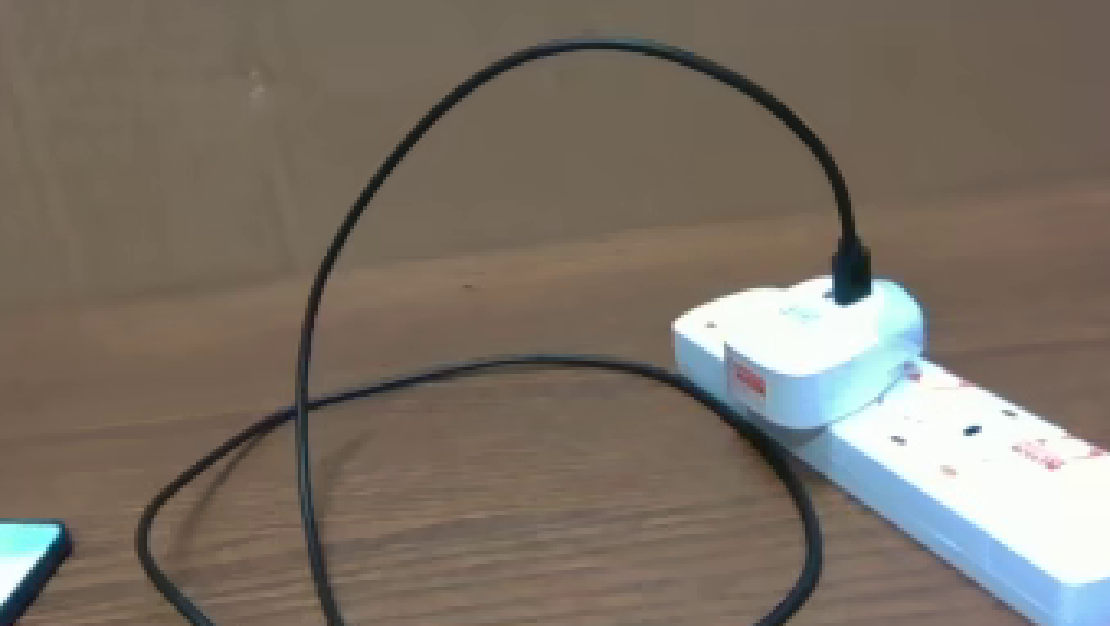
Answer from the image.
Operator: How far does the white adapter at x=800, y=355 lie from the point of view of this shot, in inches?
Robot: The camera is 14.8 inches from the white adapter at x=800, y=355.
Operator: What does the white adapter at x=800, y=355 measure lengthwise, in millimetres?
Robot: Looks like 92 millimetres.
